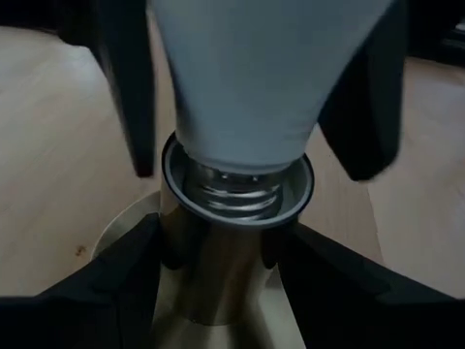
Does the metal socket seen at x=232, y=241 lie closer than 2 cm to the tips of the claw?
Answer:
No
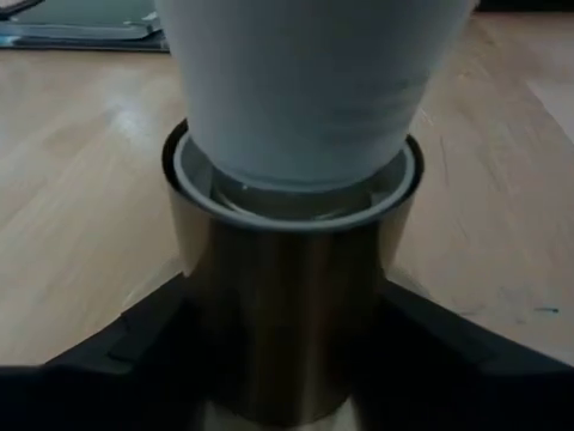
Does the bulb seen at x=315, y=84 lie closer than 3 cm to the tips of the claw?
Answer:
No
